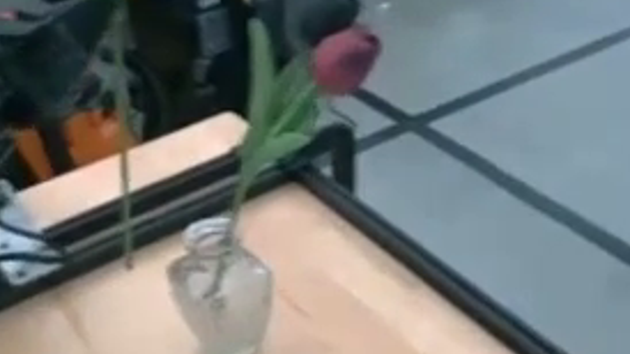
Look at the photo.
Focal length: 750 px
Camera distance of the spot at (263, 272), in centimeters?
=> Estimated at 60.8 centimeters.
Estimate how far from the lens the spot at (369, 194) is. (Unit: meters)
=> Approximately 2.308 meters.
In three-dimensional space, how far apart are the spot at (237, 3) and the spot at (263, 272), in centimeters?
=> I'd say 190.6 centimeters.
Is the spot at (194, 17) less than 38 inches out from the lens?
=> No
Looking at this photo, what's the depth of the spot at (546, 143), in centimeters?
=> Maybe 250.6 centimeters.
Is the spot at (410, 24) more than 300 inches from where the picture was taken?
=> No
